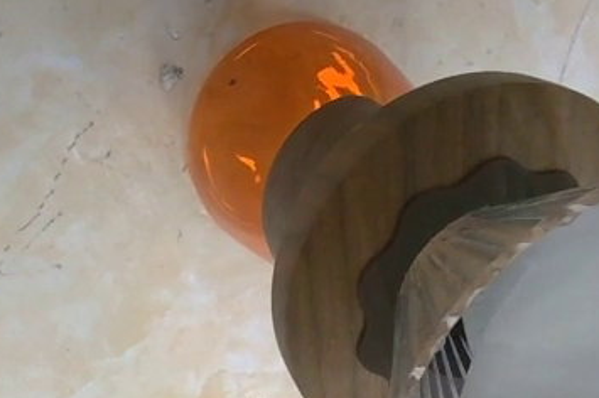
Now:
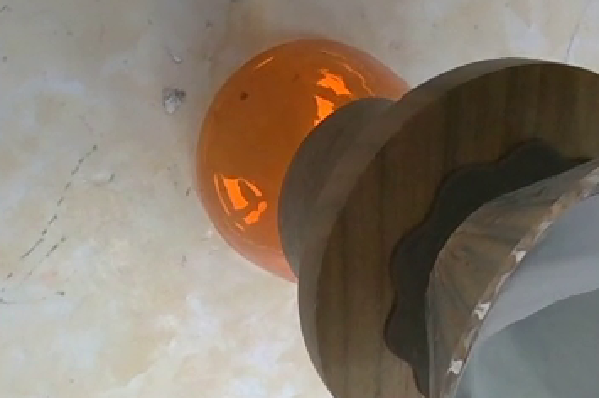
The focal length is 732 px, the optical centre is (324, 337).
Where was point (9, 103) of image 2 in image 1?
[5, 79]
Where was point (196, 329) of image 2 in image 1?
[191, 302]
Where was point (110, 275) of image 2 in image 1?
[106, 249]
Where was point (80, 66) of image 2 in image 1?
[76, 42]
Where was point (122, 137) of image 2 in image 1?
[118, 113]
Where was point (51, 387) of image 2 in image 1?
[48, 355]
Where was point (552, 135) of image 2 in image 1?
[535, 155]
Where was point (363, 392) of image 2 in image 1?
out of view
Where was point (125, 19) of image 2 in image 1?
out of view
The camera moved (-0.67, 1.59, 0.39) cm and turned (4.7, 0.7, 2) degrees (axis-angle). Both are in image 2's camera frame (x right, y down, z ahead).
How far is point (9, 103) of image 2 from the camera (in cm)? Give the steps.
In image 1: (5, 79)
Lens distortion: small
Without the rotation = (5, 79) rotated by (-4.7, -0.7, -2) degrees = (-5, 155)
Parallax in y = 155 − 103 = 52 px
Pixels from centre = 155 − 337 = -182 px
Depth = (focal length × move down − pixels from centre × move ahead) ÷ parallax = (732 × 1.59 − (-182) × 0.39) ÷ 52 = (1163.88 − (-70.98)) ÷ 52 = 1234.86 ÷ 52 = 23.7 cm
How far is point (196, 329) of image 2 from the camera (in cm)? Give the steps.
In image 1: (191, 302)
Lens distortion: small
Without the rotation = (191, 302) rotated by (-4.7, -0.7, -2) degrees = (182, 367)
Parallax in y = 367 − 329 = 38 px
Pixels from centre = 367 − 337 = 30 px
Depth = (focal length × move down − pixels from centre × move ahead) ÷ parallax = (732 × 1.59 − 30 × 0.39) ÷ 38 = (1163.88 − 11.7) ÷ 38 = 1152.18 ÷ 38 = 30.3 cm
